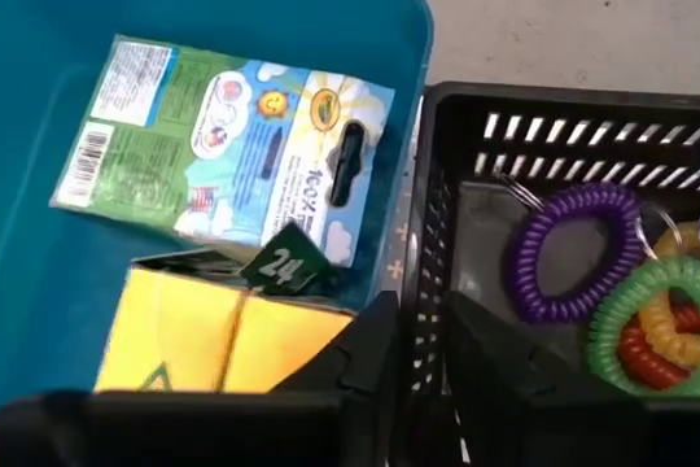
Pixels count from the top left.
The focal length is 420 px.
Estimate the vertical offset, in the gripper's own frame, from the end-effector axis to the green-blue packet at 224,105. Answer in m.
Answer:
up 0.046 meters
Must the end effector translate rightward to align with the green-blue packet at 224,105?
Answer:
no
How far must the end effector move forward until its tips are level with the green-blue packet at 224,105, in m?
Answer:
0.063 meters
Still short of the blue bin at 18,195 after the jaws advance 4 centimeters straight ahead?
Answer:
yes
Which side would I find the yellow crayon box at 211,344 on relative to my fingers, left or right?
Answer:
left
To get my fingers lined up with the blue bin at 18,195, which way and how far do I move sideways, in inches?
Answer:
left 6.5 inches
